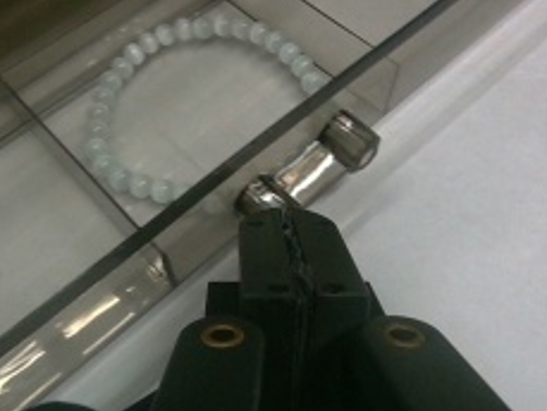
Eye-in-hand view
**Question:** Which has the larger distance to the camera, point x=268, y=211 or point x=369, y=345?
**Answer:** point x=268, y=211

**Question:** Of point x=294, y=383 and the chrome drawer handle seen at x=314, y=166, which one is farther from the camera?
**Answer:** the chrome drawer handle seen at x=314, y=166

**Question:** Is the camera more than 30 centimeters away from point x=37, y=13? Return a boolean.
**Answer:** false

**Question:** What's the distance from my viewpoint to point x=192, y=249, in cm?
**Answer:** 11.0 centimeters

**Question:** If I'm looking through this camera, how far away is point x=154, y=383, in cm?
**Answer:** 10.7 centimeters

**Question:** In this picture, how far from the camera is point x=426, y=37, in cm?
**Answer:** 12.6 centimeters

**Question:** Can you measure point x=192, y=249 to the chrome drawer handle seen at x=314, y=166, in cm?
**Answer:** 3.3 centimeters

